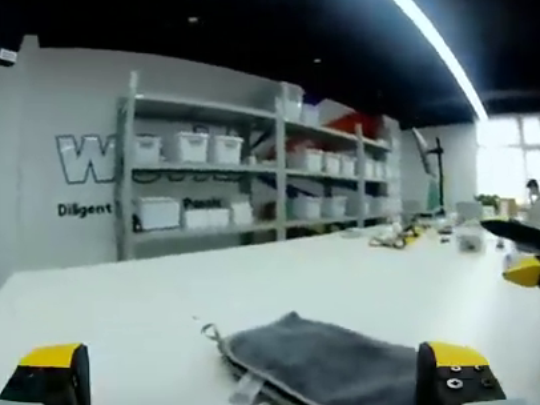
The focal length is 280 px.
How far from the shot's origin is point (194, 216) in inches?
99.44

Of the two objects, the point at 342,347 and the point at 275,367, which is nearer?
the point at 275,367

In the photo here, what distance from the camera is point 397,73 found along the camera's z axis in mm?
3530

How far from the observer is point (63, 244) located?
6.550 ft

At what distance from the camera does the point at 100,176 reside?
226.2cm

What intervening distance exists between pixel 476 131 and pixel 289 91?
4.525 m

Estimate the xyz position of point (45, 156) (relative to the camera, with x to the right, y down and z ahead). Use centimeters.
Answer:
(-195.9, -45.2, 189.4)

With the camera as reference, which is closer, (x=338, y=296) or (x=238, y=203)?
(x=338, y=296)

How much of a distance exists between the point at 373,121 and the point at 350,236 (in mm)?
4323

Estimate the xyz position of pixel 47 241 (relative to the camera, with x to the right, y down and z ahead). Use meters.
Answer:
(-1.942, 0.309, 1.890)

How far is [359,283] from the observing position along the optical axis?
701 millimetres

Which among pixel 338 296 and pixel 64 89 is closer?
pixel 338 296

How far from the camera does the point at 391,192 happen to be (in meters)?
4.871

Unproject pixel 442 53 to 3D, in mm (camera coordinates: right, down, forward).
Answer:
(1946, -1684, 2410)

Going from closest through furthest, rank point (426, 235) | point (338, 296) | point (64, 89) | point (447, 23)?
1. point (338, 296)
2. point (426, 235)
3. point (64, 89)
4. point (447, 23)

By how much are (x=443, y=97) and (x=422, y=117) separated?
1138mm

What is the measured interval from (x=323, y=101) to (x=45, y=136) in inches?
155.51

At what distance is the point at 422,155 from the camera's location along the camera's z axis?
194.9 cm

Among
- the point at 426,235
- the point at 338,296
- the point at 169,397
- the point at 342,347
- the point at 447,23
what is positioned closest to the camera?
the point at 169,397

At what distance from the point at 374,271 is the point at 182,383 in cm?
67.6

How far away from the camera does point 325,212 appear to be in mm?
3609

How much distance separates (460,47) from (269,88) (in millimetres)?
2796

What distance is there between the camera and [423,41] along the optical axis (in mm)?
2700
